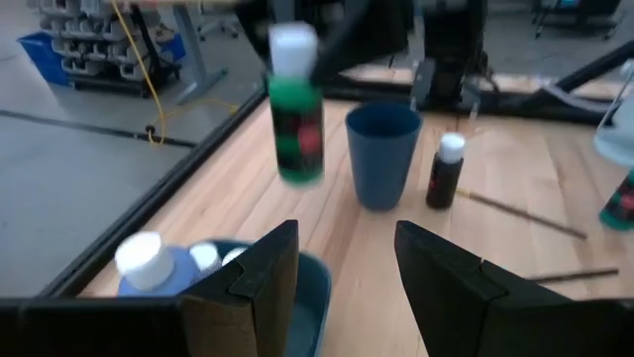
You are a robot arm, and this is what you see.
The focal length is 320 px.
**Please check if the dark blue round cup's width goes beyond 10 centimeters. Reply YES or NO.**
NO

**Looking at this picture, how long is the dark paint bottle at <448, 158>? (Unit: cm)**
10.0 centimeters

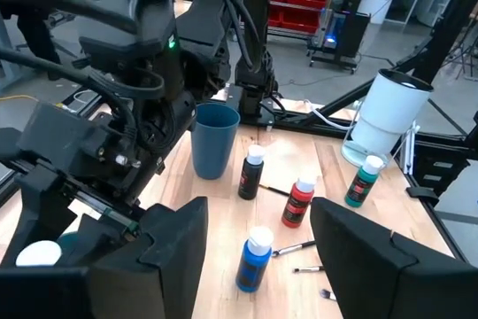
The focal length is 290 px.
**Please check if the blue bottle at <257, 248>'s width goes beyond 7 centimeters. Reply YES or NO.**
NO

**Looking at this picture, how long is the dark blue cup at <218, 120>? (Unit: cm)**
13.8 centimeters

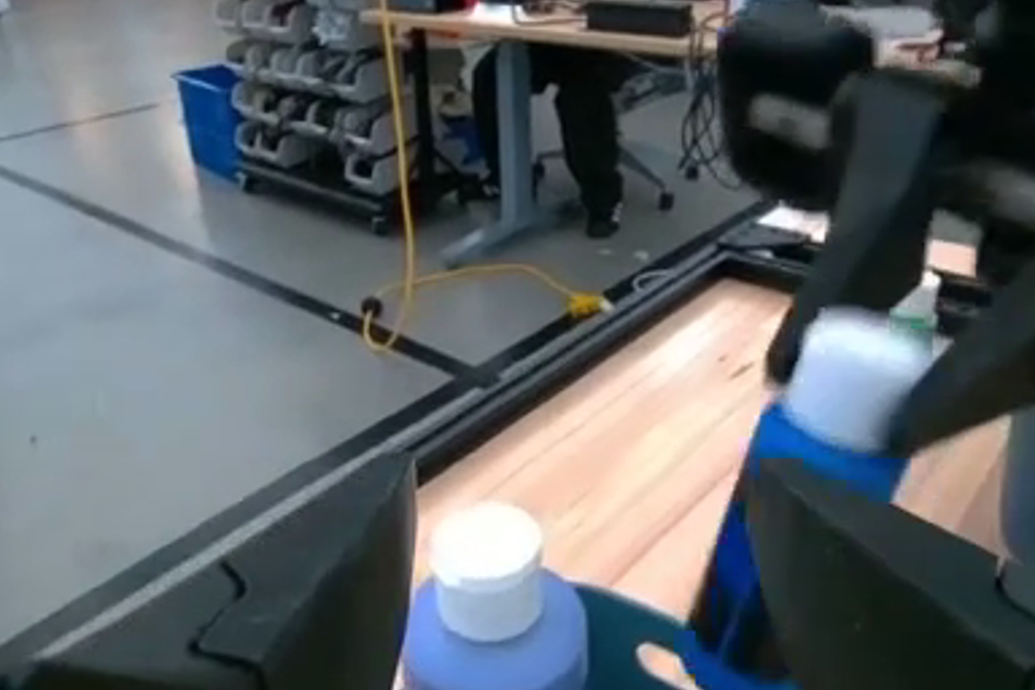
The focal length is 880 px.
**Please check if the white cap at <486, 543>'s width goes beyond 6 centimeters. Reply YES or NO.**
NO

